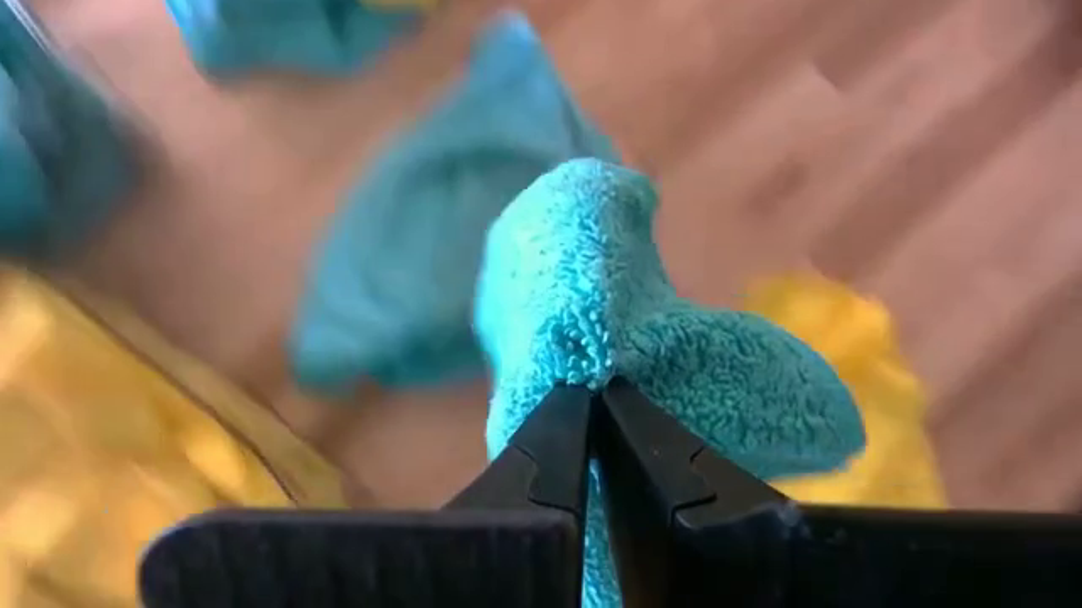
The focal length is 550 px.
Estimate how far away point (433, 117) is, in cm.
35.1
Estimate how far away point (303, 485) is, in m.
0.31
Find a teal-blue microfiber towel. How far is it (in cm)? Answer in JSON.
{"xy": [381, 326], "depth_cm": 31.6}
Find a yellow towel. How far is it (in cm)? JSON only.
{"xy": [836, 320], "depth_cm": 33.6}
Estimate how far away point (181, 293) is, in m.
0.35
